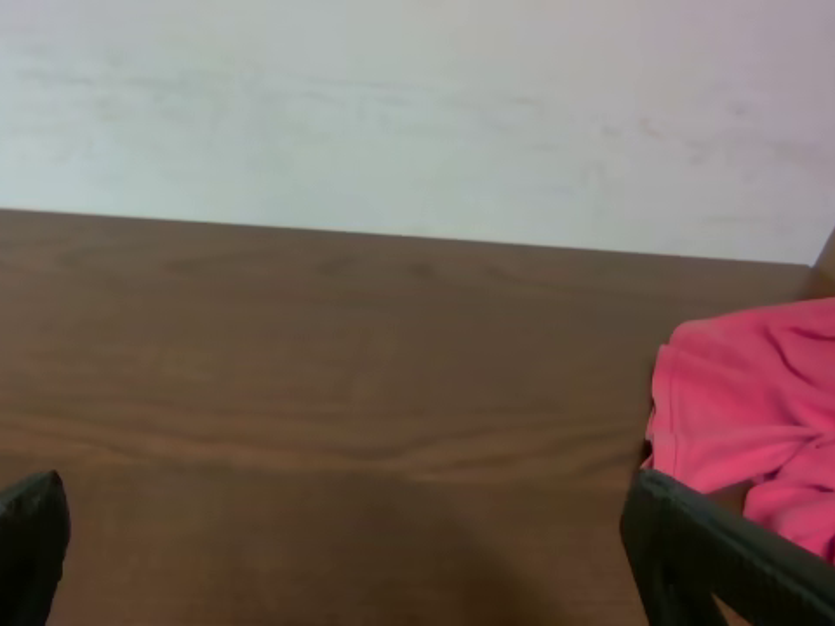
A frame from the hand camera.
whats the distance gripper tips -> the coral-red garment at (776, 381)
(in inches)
about 17.5 in
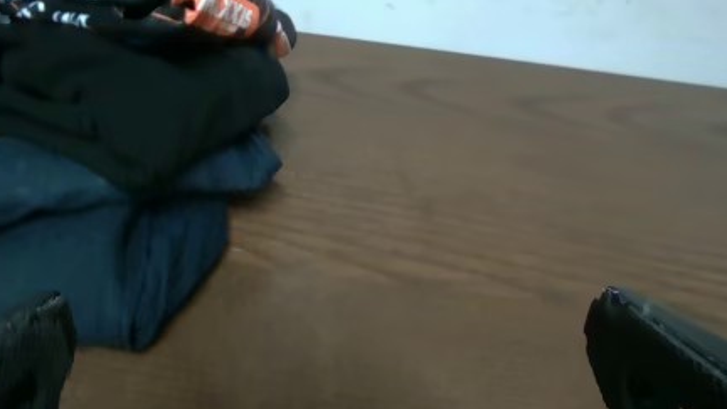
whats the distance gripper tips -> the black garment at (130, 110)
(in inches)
about 7.7 in
